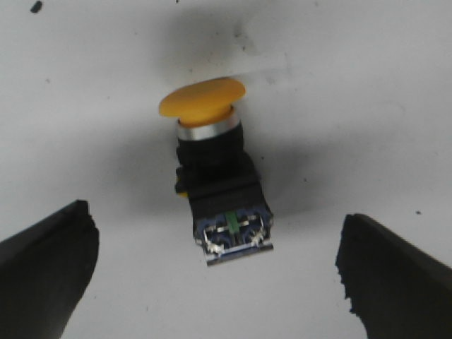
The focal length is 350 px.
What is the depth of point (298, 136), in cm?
17.3
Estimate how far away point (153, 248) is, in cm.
18.2
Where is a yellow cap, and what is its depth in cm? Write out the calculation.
Pixel: (201, 104)
Opposite edges: (160, 114), (244, 93)
Size in the image = √((244 − 160)² + (114 − 93)²) = 87 px
Real size ≈ 3.5 cm
Depth = focal length × real size ÷ size in the image = 350 × 3.5 ÷ 87 = 14.1 cm
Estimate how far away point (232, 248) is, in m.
0.147
